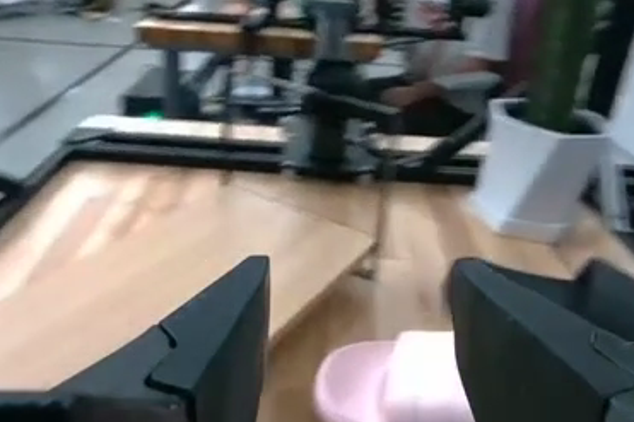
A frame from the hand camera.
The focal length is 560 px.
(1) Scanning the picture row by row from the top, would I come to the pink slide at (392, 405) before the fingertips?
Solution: No.
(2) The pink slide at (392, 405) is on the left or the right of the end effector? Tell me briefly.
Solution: The pink slide at (392, 405)? right.
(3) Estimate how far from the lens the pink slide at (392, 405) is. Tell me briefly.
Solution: About 37.8 cm.
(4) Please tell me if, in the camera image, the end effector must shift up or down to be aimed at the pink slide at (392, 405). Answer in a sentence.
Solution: Go down to aim at the pink slide at (392, 405).
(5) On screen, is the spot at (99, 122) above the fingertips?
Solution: Yes.
